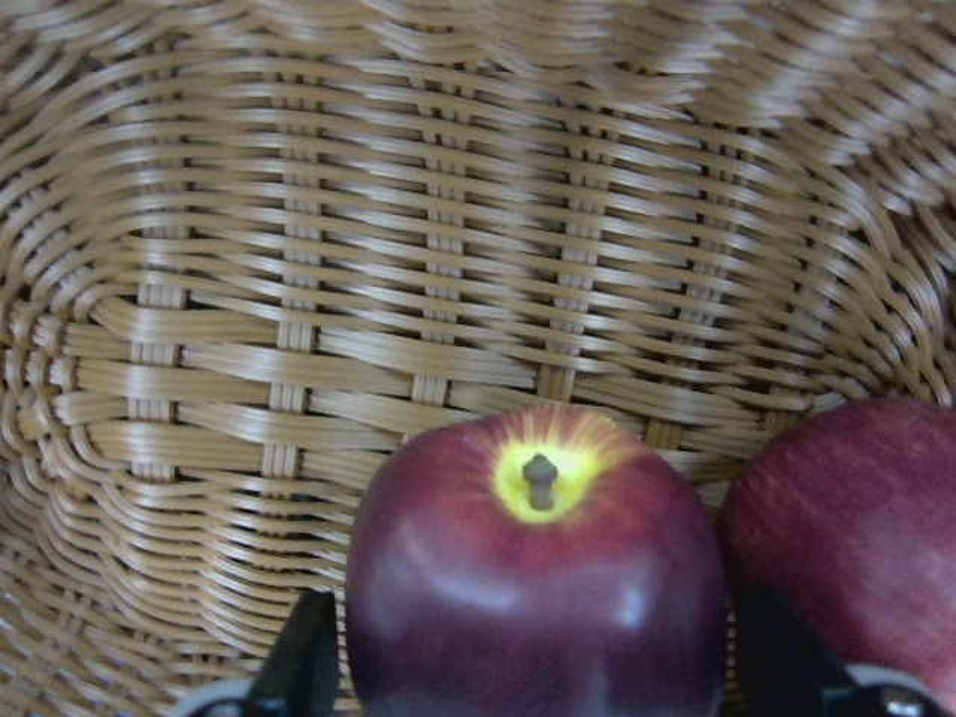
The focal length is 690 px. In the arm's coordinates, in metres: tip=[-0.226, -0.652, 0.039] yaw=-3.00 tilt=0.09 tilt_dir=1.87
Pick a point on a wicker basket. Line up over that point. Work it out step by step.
Wicker basket: at (309, 232)
Where the gripper would land: (523, 549)
Error right in the image: about -0.050 m
Error up in the image: about 0.086 m
Image right, in the arm's axes = (cos(yaw), sin(yaw)) = (cos(-3.00), sin(-3.00)) = (-0.990, -0.141)
Image up, in the arm's axes = (-sin(yaw), cos(yaw)) = (0.141, -0.990)
Move = error right * image right + error up * image up = -0.050 * (-0.990, -0.141) + 0.086 * (0.141, -0.990) = (0.062, -0.078) m
Goal = tip + move = (-0.226, -0.652) + (0.062, -0.078) = (-0.164, -0.730) m
Length of the move = sqrt(0.062^2 + (-0.078)^2) = 0.100 m
Lined up before the move (within 0.02 m)? 0.100 >= 0.02, so no
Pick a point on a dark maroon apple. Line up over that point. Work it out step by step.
Dark maroon apple: at (838, 519)
Where the gripper would land: (523, 549)
Error right in the image: about 0.057 m
Error up in the image: about 0.031 m
Image right, in the arm's axes = (cos(yaw), sin(yaw)) = (cos(-3.00), sin(-3.00)) = (-0.990, -0.141)
Image up, in the arm's axes = (-sin(yaw), cos(yaw)) = (0.141, -0.990)
Move = error right * image right + error up * image up = 0.057 * (-0.990, -0.141) + 0.031 * (0.141, -0.990) = (-0.052, -0.039) m
Goal = tip + move = (-0.226, -0.652) + (-0.052, -0.039) = (-0.278, -0.691) m
Length of the move = sqrt((-0.052)^2 + (-0.039)^2) = 0.065 m
Lined up before the move (within 0.02 m)? 0.065 >= 0.02, so no
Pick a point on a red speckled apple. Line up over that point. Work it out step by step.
Red speckled apple: at (535, 571)
Where the gripper would land: (523, 549)
Error right in the image: about -0.002 m
Error up in the image: about 0.028 m (measured in the arm's xy plane; from this camera angle, the point appears below the landing spot)
Image right, in the arm's axes = (cos(yaw), sin(yaw)) = (cos(-3.00), sin(-3.00)) = (-0.990, -0.141)
Image up, in the arm's axes = (-sin(yaw), cos(yaw)) = (0.141, -0.990)
Move = error right * image right + error up * image up = -0.002 * (-0.990, -0.141) + 0.028 * (0.141, -0.990) = (0.006, -0.027) m
Goal = tip + move = (-0.226, -0.652) + (0.006, -0.027) = (-0.220, -0.679) m
Length of the move = sqrt(0.006^2 + (-0.027)^2) = 0.028 m
Lined up before the move (within 0.02 m)? 0.028 >= 0.02, so no
